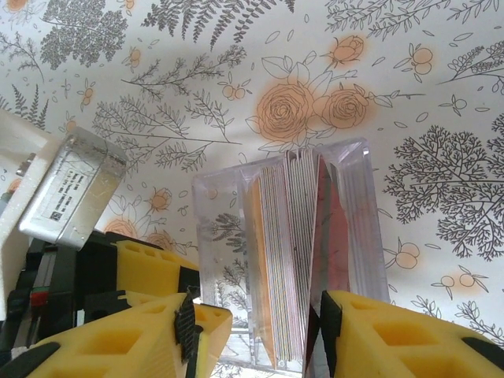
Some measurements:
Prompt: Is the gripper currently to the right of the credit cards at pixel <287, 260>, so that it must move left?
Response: Nope.

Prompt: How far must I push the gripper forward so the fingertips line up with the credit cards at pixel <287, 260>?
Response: 3.8 centimetres.

